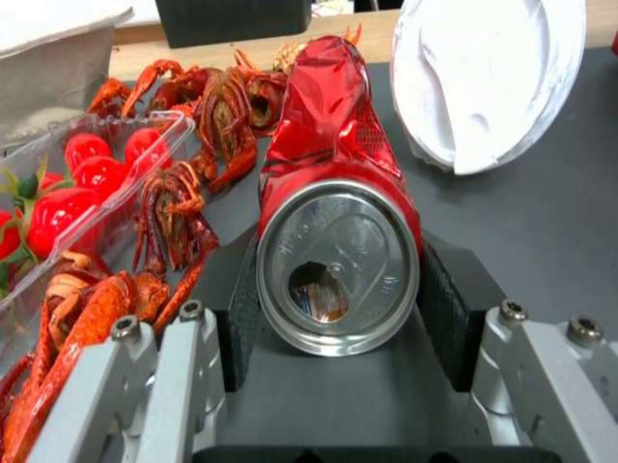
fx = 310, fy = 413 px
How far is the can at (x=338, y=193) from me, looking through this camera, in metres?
0.099m
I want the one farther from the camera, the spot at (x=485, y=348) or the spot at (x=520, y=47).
the spot at (x=520, y=47)
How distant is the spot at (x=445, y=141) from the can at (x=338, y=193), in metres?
0.095m
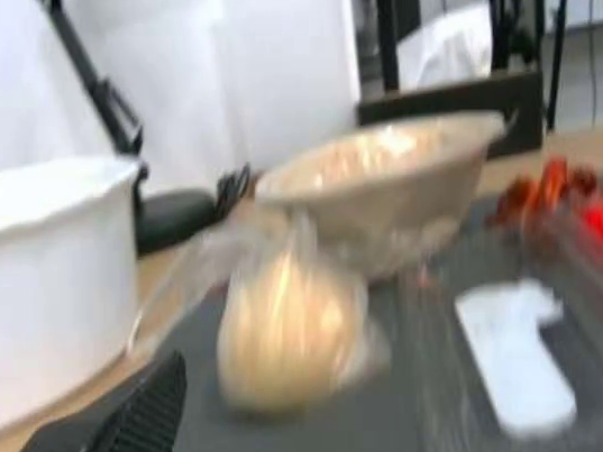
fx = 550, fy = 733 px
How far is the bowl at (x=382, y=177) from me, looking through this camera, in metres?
0.347m
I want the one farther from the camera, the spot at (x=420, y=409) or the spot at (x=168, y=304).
the spot at (x=168, y=304)
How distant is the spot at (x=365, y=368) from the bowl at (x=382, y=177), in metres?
0.103m
